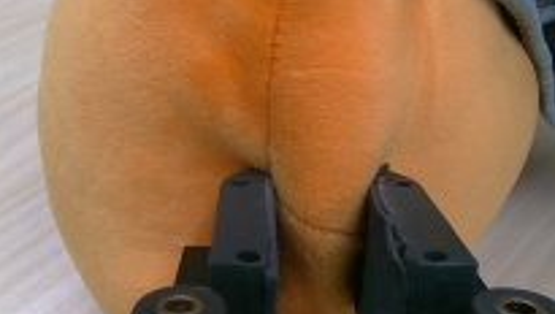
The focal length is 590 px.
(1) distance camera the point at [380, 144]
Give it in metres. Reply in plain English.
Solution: That's 0.095 metres.
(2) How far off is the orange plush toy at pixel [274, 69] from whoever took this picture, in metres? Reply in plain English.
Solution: About 0.092 metres from the camera.
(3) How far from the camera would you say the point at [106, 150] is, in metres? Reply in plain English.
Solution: Somewhere near 0.104 metres.
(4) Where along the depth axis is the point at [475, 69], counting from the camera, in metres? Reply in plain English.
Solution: Somewhere near 0.107 metres.
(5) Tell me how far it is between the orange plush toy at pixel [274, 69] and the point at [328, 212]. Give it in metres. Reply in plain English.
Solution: My estimate is 0.024 metres.
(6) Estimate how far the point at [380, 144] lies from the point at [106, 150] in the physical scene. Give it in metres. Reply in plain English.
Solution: ~0.047 metres
